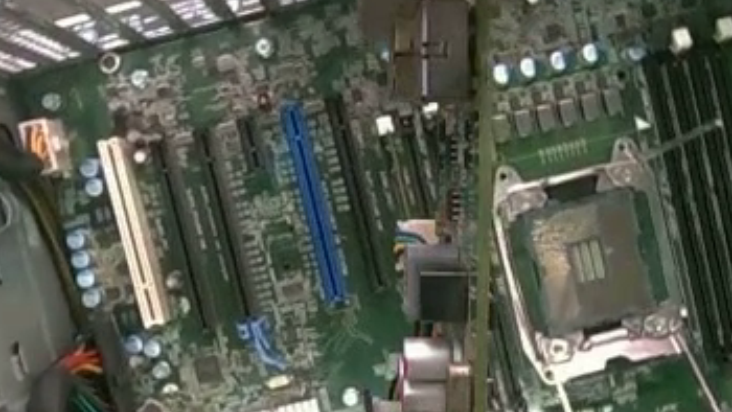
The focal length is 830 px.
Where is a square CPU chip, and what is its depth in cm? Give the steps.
Location: (590, 268)
Opposite edges: (578, 201), (603, 328)
Apparent span = sqrt((603 - 578)^2 + (328 - 201)^2) = 129 px
True span ≈ 5.9 cm
Distance from the camera = focal length * true span / apparent span = 830 * 5.9 / 129 = 38.0 cm
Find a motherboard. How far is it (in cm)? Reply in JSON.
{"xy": [247, 178], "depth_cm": 37.5}
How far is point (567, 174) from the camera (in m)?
0.373
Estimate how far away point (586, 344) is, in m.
0.375
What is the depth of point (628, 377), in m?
0.380
